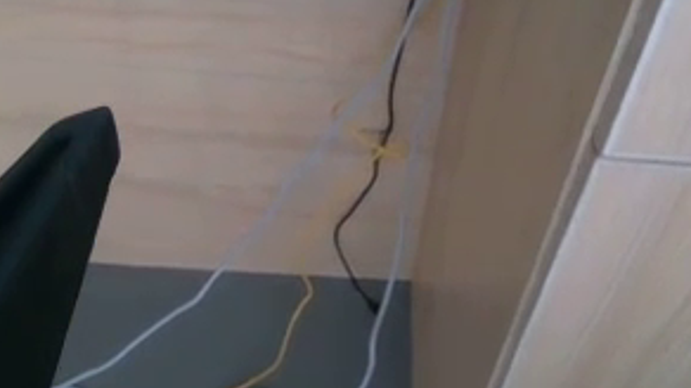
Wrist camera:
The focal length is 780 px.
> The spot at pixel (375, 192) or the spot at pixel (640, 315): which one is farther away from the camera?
spot at pixel (375, 192)
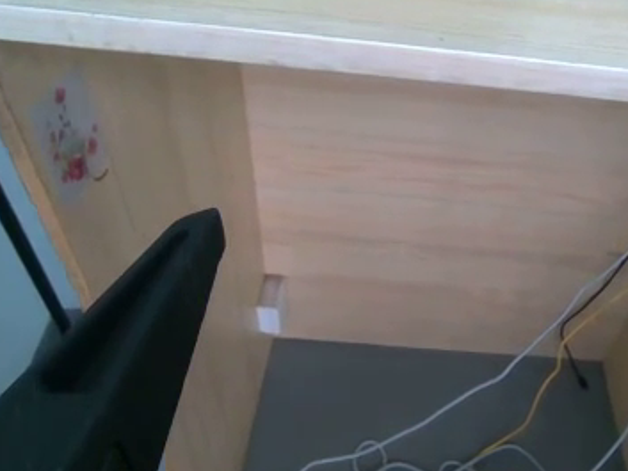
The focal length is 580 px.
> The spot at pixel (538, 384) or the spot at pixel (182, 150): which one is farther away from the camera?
spot at pixel (538, 384)
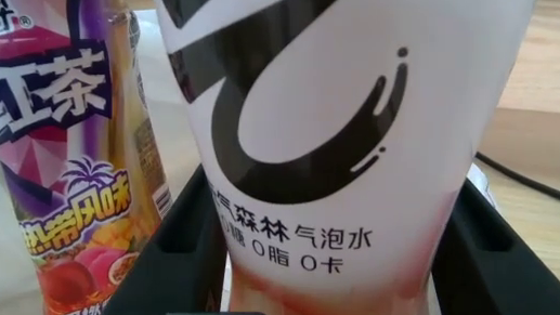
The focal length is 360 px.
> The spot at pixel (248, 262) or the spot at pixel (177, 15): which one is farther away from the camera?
spot at pixel (248, 262)
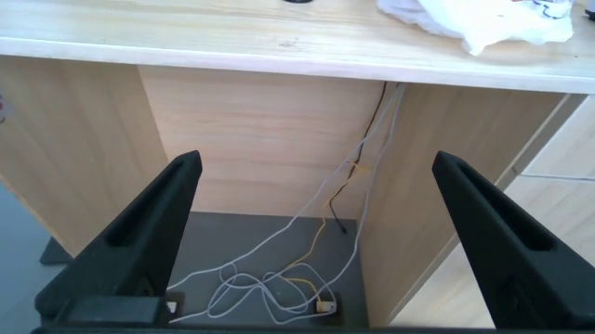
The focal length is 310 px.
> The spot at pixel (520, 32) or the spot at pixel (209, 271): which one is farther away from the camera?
spot at pixel (209, 271)
